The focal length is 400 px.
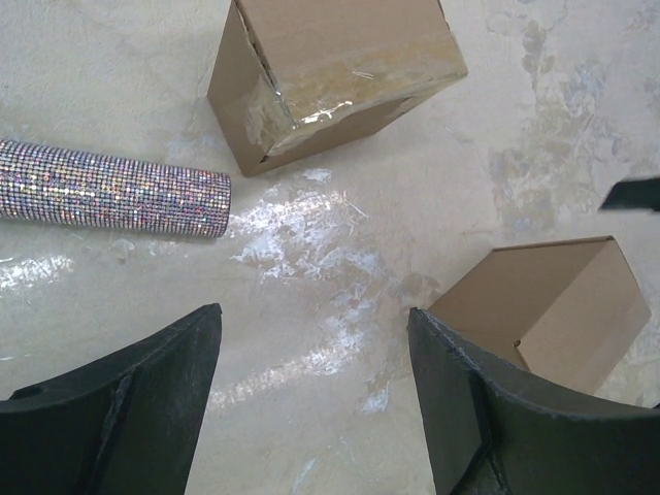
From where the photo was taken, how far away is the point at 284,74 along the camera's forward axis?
17.6cm

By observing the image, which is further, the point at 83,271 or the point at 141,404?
the point at 83,271

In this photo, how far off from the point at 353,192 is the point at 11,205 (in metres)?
0.20

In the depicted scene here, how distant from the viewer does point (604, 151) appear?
421mm

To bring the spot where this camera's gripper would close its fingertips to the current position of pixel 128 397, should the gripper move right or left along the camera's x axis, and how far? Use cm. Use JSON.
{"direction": "left", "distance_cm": 3.4}

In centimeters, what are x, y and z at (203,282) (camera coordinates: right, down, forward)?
(-8.3, 2.0, 25.2)

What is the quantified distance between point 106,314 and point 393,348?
0.19 meters

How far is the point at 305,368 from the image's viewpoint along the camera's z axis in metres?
0.27

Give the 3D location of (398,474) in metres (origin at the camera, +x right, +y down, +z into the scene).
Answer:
(0.045, 0.164, 0.293)

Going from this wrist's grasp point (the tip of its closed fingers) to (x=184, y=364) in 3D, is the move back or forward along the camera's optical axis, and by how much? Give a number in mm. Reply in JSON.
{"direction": "back", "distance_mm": 38}

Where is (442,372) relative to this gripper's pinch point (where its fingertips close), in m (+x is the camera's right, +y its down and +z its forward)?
(0.036, 0.008, -0.043)

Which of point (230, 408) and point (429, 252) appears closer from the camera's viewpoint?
point (230, 408)

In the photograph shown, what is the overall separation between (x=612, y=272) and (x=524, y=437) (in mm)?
236

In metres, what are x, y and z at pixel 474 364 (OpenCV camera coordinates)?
(0.032, 0.026, 0.092)

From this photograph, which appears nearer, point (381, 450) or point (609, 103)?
point (381, 450)

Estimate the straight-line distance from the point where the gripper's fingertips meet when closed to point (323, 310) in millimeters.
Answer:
134

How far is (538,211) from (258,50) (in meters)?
0.30

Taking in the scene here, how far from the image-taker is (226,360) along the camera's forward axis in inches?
9.95

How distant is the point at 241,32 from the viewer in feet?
0.58

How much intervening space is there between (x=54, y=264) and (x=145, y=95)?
0.12 meters

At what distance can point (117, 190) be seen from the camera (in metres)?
0.20

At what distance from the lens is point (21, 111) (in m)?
0.22

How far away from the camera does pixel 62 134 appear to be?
0.750ft

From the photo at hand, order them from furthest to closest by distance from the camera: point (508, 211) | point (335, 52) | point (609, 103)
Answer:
point (609, 103), point (508, 211), point (335, 52)

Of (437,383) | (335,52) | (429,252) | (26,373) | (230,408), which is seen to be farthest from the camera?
(429,252)

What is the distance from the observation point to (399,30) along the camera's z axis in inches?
7.97
